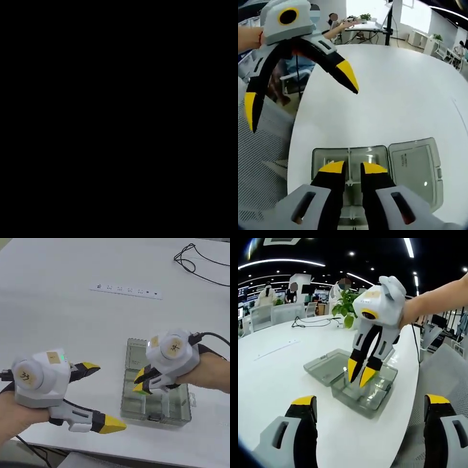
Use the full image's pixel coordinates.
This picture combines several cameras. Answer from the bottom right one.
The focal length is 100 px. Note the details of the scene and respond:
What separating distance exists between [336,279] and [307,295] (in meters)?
2.33

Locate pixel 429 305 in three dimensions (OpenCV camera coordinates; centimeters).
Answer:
(17.2, -11.2, 16.4)

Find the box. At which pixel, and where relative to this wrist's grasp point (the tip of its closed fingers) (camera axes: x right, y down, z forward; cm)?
[370, 403], offset (1.4, 6.1, 10.1)

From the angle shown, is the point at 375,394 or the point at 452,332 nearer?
the point at 375,394

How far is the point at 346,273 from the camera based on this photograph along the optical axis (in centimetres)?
403.4

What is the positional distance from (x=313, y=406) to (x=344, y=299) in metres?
0.74

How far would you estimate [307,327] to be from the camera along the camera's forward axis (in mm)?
718

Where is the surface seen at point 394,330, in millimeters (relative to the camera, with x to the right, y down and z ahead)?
(70, -40, 160)

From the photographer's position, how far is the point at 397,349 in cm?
50.7

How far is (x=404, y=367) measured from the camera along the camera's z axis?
0.36m

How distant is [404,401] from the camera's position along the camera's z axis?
21.8 centimetres

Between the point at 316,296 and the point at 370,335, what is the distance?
5494mm

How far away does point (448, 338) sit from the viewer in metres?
1.68

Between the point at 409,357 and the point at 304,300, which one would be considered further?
the point at 304,300

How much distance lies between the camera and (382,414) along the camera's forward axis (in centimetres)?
19.1

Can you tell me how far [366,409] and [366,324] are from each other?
0.536 ft

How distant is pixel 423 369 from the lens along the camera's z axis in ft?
1.08

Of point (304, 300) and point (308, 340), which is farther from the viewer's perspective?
point (304, 300)
